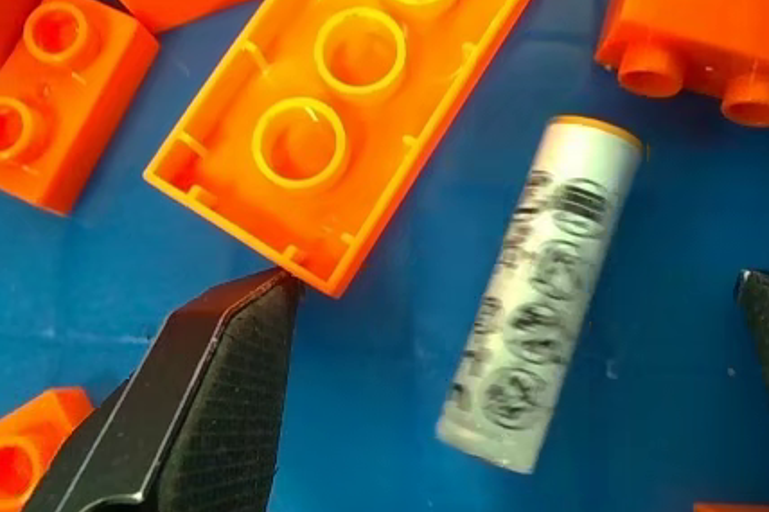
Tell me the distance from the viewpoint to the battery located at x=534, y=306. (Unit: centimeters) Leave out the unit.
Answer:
9
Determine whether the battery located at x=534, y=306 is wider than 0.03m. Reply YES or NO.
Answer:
NO.
